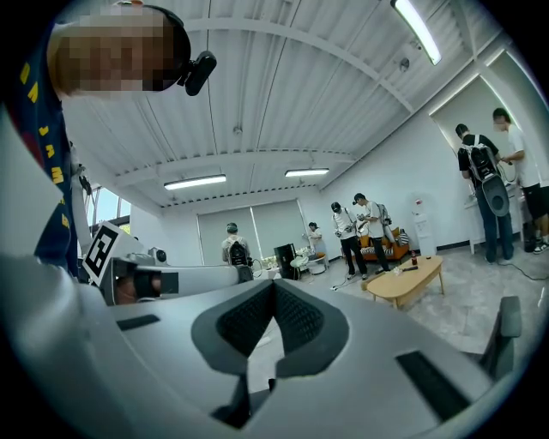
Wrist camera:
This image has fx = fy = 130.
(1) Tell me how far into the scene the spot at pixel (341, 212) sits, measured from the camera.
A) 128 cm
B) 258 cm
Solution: B) 258 cm
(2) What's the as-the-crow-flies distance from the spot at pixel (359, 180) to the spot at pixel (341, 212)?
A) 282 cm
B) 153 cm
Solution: B) 153 cm
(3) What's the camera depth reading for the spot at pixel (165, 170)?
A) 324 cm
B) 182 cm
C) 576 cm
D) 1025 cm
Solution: B) 182 cm
